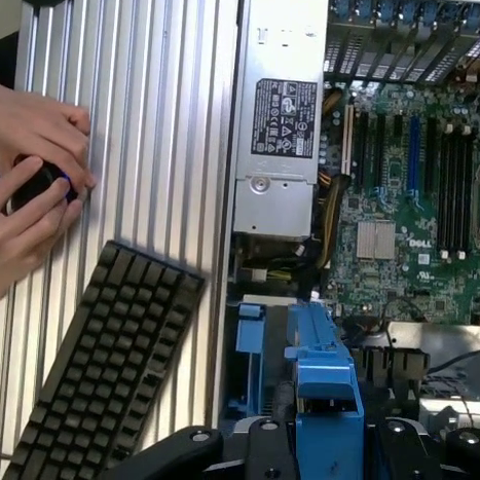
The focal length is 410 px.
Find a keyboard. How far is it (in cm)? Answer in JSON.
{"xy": [131, 321], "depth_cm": 44.5}
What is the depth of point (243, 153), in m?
0.33
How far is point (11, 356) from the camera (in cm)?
47.3
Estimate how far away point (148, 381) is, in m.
0.44
